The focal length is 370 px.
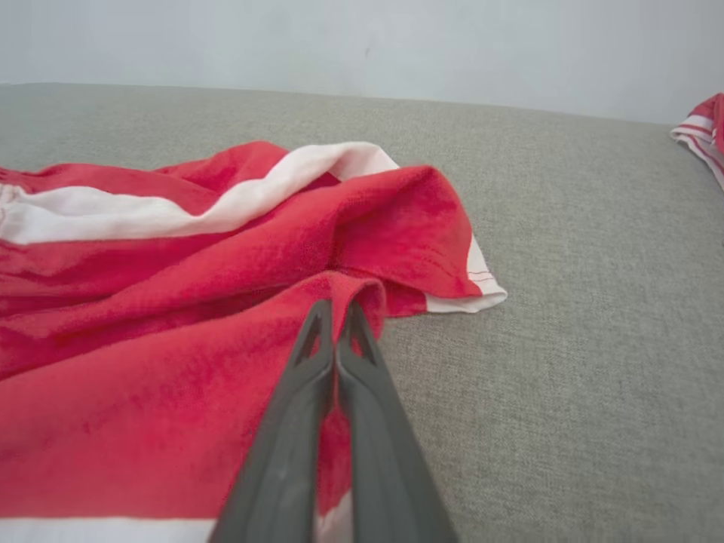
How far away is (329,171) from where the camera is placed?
0.191 meters

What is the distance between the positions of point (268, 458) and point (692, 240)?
23.5cm

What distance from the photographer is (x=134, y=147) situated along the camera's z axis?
0.873ft

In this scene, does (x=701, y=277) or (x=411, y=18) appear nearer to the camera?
(x=701, y=277)

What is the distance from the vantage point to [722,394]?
13.5cm

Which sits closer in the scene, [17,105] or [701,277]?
[701,277]

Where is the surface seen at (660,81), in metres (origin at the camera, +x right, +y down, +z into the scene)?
(0.321, -0.205, 0.406)

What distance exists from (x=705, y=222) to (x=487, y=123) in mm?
157

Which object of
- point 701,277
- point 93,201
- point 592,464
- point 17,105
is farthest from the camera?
point 17,105

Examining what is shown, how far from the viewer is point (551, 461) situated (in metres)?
0.120

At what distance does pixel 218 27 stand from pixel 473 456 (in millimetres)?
571

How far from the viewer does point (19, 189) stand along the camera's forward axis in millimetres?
135

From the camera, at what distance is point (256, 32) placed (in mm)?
479

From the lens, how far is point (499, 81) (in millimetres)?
450

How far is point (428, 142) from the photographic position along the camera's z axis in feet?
0.874

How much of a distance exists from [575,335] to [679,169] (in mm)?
179

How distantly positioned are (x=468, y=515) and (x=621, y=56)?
488mm

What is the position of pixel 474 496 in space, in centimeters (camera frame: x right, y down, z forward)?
(3.7, 7.3, 11.4)

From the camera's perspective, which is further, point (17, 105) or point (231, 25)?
point (231, 25)

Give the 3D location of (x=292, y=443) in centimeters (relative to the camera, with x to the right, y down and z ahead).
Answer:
(-1.2, 3.0, 6.1)

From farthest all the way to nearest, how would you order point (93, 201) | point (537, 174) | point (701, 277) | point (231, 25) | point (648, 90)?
1. point (231, 25)
2. point (648, 90)
3. point (537, 174)
4. point (701, 277)
5. point (93, 201)

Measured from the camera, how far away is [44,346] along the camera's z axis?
0.129 meters

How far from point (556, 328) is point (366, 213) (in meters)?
0.094
